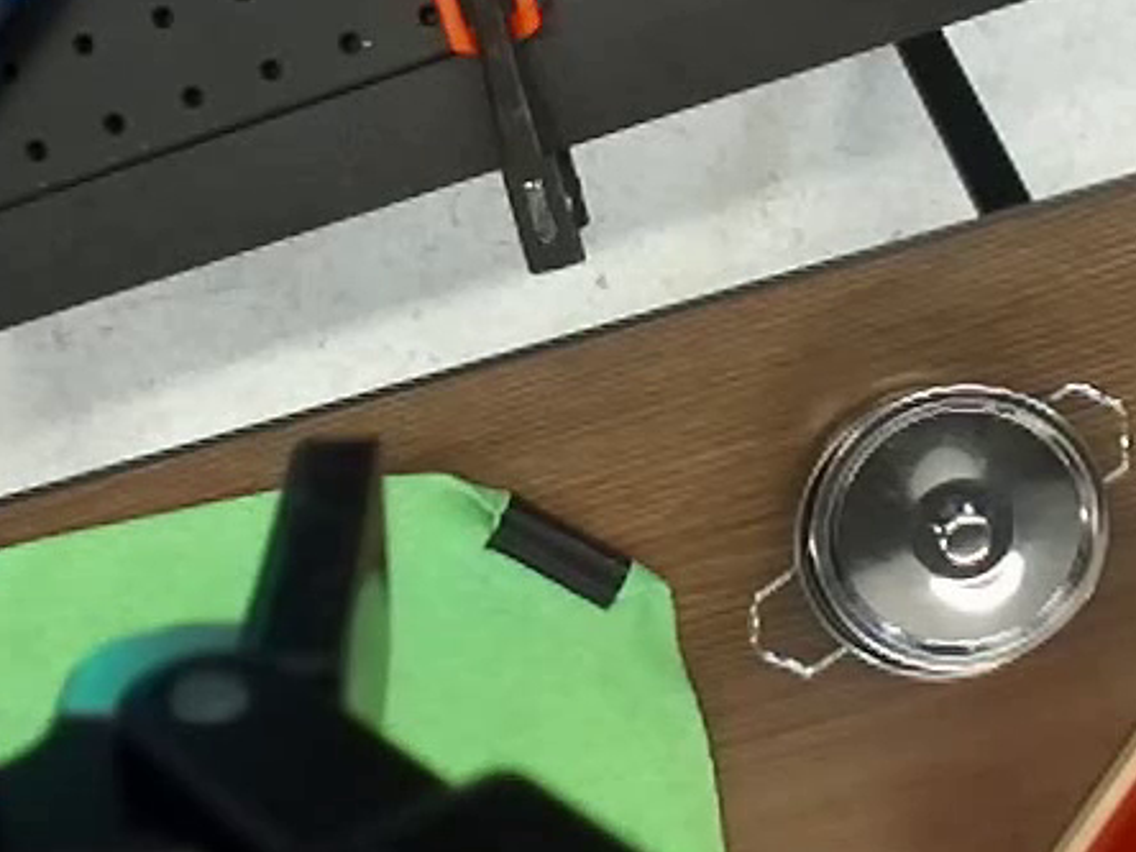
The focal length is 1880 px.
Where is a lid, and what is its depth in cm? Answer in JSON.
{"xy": [953, 510], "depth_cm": 63.6}
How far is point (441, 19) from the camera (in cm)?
58.4
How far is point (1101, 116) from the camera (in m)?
1.299
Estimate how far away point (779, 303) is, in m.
0.646
